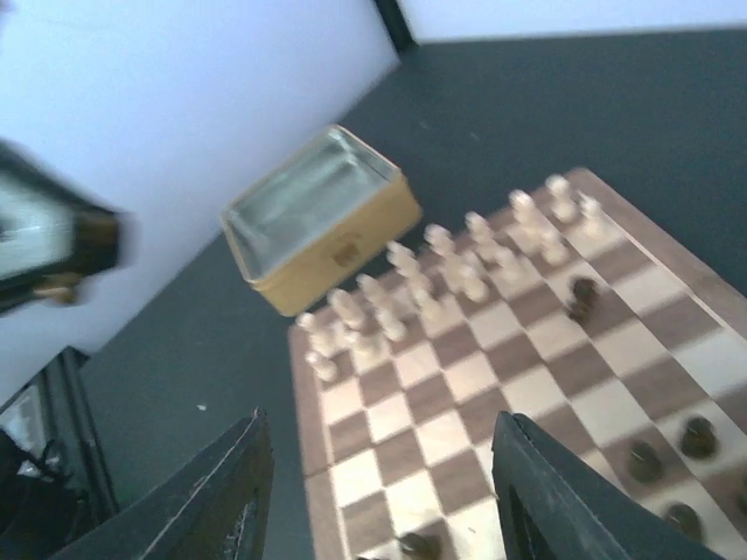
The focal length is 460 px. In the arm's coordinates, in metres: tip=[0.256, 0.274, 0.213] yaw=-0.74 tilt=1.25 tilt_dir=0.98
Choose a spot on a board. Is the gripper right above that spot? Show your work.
Board: pixel (398, 432)
Where the gripper would land: below the image
Error right in the image ≈ -0.071 m
Error up in the image ≈ 0.094 m
Image right, in the arm's axes = (cos(yaw), sin(yaw)) = (cos(-0.74), sin(-0.74)) = (0.738, -0.674)
Image up, in the arm's axes = (-sin(yaw), cos(yaw)) = (0.674, 0.738)
Move = error right × image right + error up × image up = -0.071 × (0.738, -0.674) + 0.094 × (0.674, 0.738) = (0.011, 0.117) m
Goal = tip + move = (0.256, 0.274) + (0.011, 0.117) = (0.267, 0.391) m
Length of the move = √(0.011² + 0.117²) = 0.118 m
Lined up (within 0.02 m)? 0.118 ≥ 0.02, so no
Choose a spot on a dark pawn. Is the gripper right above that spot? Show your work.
Dark pawn: pixel (698, 443)
Where the gripper would land: below the image
Error right in the image ≈ 0.085 m
Error up in the image ≈ 0.049 m
Image right, in the arm's axes = (cos(yaw), sin(yaw)) = (cos(-0.74), sin(-0.74)) = (0.738, -0.674)
Image up, in the arm's axes = (-sin(yaw), cos(yaw)) = (0.674, 0.738)
Move = error right × image right + error up × image up = 0.085 × (0.738, -0.674) + 0.049 × (0.674, 0.738) = (0.096, -0.021) m
Goal = tip + move = (0.256, 0.274) + (0.096, -0.021) = (0.352, 0.253) m
Length of the move = √(0.096² + (-0.021)²) = 0.098 m
Lined up (within 0.02 m)? 0.098 ≥ 0.02, so no
